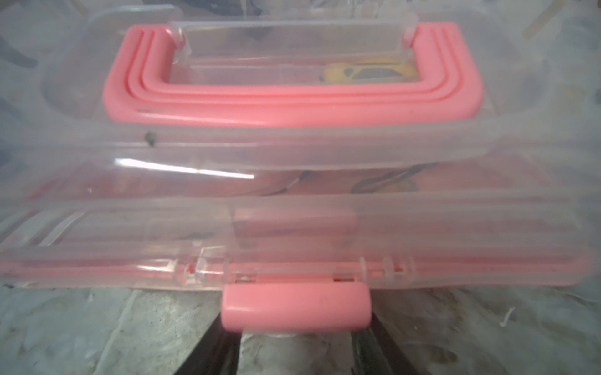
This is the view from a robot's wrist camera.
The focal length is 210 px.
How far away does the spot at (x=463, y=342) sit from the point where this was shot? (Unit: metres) 0.14 m
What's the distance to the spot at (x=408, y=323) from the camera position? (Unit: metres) 0.14 m
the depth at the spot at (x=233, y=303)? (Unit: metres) 0.06 m
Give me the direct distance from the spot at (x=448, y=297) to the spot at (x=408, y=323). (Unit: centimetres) 4 cm
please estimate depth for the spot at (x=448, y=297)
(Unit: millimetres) 149 mm
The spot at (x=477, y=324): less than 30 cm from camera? yes
